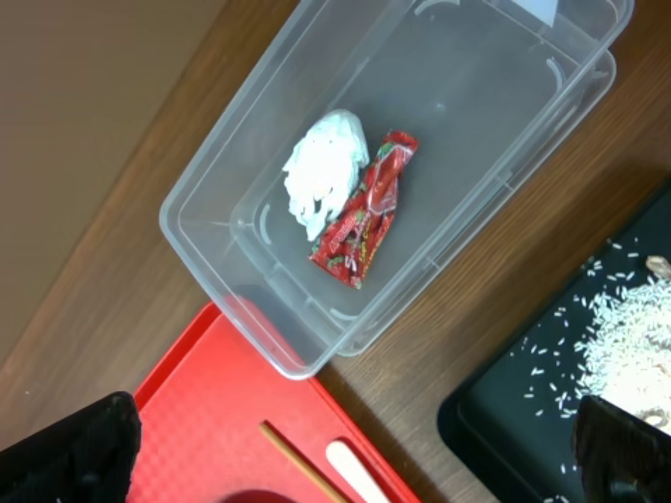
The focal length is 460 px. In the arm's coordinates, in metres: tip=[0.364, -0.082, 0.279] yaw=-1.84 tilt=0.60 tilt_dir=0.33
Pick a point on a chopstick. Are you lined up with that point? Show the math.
Chopstick: pixel (305, 467)
Going straight down, the gripper lands at: (486, 313)
Error right in the image: about -0.161 m
Error up in the image: about -0.146 m
Image right, in the arm's axes = (cos(yaw), sin(yaw)) = (cos(-1.84), sin(-1.84)) = (-0.266, -0.964)
Image up, in the arm's axes = (-sin(yaw), cos(yaw)) = (0.964, -0.266)
Move = error right * image right + error up * image up = -0.161 * (-0.266, -0.964) + (-0.146) * (0.964, -0.266) = (-0.098, 0.194) m
New position = tip + move = (0.364, -0.082) + (-0.098, 0.194) = (0.266, 0.112) m
Distance to move = sqrt((-0.098)^2 + 0.194^2) = 0.217 m
Lined up (within 0.02 m)? 0.217 >= 0.02, so no
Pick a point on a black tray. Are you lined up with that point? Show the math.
Black tray: pixel (509, 442)
Going straight down, the gripper lands at: (486, 313)
Error right in the image: about 0.017 m
Error up in the image: about -0.100 m
Image right, in the arm's axes = (cos(yaw), sin(yaw)) = (cos(-1.84), sin(-1.84)) = (-0.266, -0.964)
Image up, in the arm's axes = (-sin(yaw), cos(yaw)) = (0.964, -0.266)
Move = error right * image right + error up * image up = 0.017 * (-0.266, -0.964) + (-0.100) * (0.964, -0.266) = (-0.101, 0.010) m
New position = tip + move = (0.364, -0.082) + (-0.101, 0.010) = (0.263, -0.072) m
Distance to move = sqrt((-0.101)^2 + 0.010^2) = 0.101 m
Lined up (within 0.02 m)? 0.101 >= 0.02, so no
